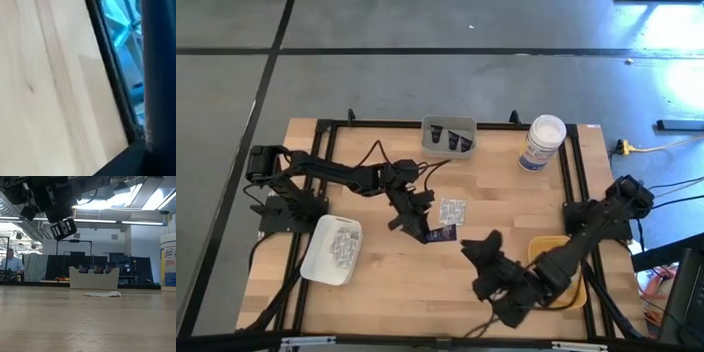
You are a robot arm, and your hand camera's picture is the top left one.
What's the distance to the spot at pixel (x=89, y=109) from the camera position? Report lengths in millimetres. About 383 mm
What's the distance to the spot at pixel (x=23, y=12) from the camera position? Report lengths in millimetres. About 375 mm
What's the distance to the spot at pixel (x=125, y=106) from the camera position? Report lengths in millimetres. About 432 mm
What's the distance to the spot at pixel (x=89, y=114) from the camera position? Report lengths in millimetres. About 379 mm
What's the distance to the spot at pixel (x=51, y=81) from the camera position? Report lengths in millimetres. About 360 mm
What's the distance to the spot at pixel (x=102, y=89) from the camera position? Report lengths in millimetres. About 417 mm
